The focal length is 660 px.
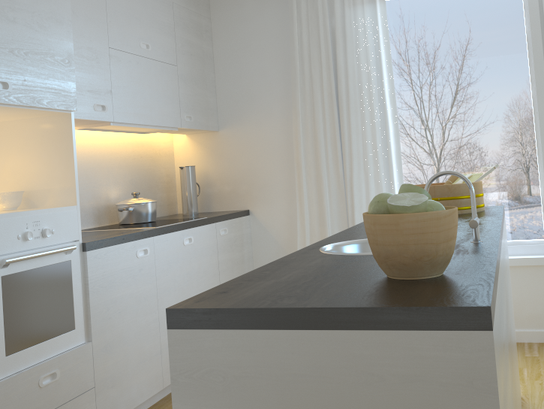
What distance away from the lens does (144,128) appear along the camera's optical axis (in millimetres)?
4116

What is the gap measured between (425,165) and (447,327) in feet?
11.7

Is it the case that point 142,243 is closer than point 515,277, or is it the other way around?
point 142,243

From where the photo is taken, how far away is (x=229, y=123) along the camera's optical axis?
4.94 metres

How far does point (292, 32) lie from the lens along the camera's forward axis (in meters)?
4.65

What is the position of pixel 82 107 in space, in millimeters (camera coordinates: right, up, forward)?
(-974, 496, 3401)

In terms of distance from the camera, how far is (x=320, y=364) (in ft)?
3.96

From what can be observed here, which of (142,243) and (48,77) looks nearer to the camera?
(48,77)

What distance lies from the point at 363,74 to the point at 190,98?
3.94ft

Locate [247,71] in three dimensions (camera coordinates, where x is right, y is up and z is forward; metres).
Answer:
(-0.18, 0.99, 4.87)

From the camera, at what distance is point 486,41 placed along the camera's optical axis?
14.3 ft

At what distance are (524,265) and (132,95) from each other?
8.83 ft

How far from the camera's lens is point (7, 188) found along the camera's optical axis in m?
3.16

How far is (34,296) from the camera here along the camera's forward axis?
109 inches

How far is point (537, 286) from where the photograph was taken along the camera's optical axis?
14.1 feet

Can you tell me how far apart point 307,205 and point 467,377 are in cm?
360

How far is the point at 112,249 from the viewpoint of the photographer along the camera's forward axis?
10.7 ft

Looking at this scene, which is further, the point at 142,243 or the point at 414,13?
the point at 414,13

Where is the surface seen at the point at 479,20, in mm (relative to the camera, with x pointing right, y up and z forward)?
(1403, 1235, 4376)

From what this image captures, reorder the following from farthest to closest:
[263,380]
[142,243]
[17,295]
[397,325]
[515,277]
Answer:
[515,277]
[142,243]
[17,295]
[263,380]
[397,325]

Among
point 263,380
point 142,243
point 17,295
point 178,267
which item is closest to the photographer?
point 263,380

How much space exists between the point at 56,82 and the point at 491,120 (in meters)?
2.85

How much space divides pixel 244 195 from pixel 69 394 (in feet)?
7.54
